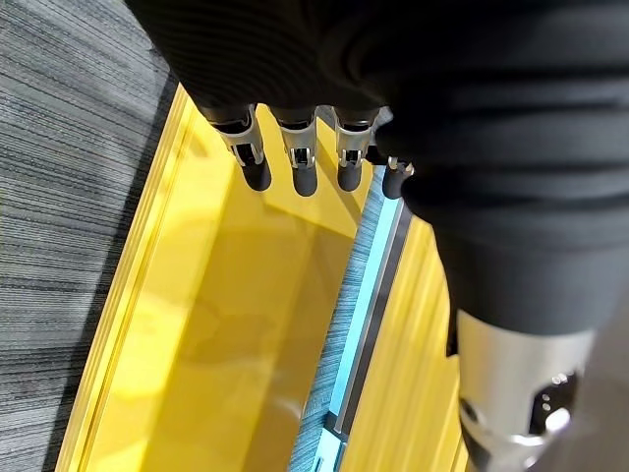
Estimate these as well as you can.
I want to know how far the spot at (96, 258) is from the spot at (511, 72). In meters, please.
0.597 m
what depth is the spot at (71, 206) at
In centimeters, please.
46.2 cm
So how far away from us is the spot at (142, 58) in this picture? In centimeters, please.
49.5 cm
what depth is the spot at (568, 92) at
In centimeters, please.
4.1 cm
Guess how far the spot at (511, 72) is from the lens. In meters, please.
0.042 m
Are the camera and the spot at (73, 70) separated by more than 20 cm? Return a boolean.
true
